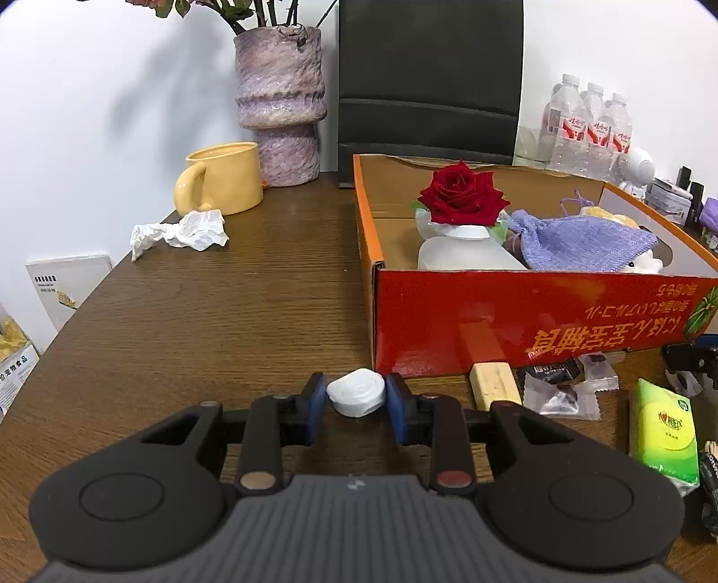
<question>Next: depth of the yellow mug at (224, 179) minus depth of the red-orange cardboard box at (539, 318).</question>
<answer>20.0 cm farther.</answer>
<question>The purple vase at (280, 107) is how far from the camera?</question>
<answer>Maybe 38.4 cm.</answer>
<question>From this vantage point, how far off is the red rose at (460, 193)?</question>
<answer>Depth: 21.0 cm.</answer>
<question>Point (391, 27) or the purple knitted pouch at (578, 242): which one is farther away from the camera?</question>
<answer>I think point (391, 27).</answer>
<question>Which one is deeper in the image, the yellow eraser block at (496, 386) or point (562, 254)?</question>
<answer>Point (562, 254).</answer>
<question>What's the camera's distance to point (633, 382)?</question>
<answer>16.4 cm, roughly.</answer>
